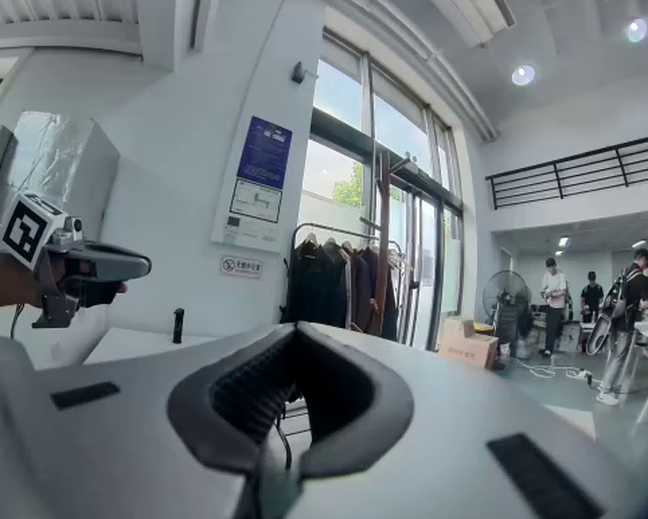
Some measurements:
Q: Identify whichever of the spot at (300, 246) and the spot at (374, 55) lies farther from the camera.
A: The spot at (374, 55)
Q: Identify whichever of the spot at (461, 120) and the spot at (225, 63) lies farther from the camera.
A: The spot at (461, 120)
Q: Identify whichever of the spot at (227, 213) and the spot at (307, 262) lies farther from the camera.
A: The spot at (307, 262)
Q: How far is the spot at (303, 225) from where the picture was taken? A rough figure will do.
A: 4 feet
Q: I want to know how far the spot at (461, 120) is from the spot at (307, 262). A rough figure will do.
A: 16 feet
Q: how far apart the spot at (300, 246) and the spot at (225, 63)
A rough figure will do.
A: 5 feet
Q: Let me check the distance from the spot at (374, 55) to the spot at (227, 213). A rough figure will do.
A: 11 feet
